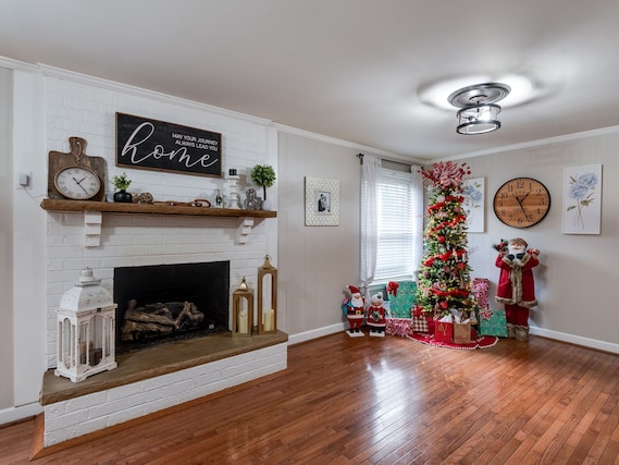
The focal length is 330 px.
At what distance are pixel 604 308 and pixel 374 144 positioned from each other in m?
3.20

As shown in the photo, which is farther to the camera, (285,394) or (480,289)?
(480,289)

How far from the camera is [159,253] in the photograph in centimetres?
287

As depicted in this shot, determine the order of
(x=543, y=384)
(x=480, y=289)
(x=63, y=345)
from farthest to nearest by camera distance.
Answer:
(x=480, y=289) → (x=543, y=384) → (x=63, y=345)

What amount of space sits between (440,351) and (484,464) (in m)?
1.75

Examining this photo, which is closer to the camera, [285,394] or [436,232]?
[285,394]

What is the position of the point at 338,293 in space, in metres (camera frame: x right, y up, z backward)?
(0.38, -0.78, -4.16)

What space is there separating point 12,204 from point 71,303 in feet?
2.62

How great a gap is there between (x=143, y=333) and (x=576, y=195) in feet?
15.5

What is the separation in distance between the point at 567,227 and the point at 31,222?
16.8 feet

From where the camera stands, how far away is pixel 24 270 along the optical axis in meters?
2.37

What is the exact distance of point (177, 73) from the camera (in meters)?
2.43

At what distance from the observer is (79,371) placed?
2249 mm

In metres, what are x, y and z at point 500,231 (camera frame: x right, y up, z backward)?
(2.58, 0.01, -4.29)

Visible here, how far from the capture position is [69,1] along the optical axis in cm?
168

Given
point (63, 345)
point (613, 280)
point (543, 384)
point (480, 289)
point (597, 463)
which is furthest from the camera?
point (480, 289)

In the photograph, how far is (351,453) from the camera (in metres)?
1.93

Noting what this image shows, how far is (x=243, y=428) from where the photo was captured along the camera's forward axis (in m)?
2.21

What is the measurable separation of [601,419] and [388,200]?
3.16m

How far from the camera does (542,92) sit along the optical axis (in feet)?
8.23

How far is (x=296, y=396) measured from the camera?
261 centimetres

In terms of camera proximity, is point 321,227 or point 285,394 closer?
point 285,394

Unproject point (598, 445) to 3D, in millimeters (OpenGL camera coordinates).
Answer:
(1793, -1321, -1951)
